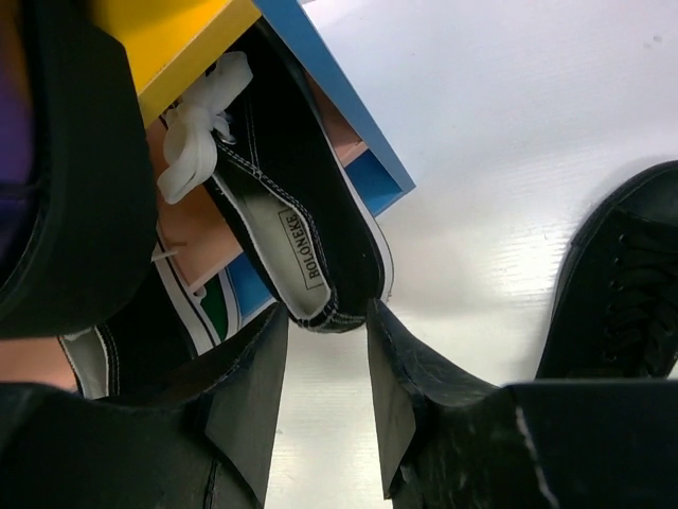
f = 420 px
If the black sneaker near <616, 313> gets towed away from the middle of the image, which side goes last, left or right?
left
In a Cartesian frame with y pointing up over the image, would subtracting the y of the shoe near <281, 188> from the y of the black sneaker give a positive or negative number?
negative
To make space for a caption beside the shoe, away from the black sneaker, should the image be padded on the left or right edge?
left
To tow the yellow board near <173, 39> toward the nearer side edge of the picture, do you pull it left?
yes
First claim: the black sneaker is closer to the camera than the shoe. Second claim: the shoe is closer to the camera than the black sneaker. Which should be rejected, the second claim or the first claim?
the first claim
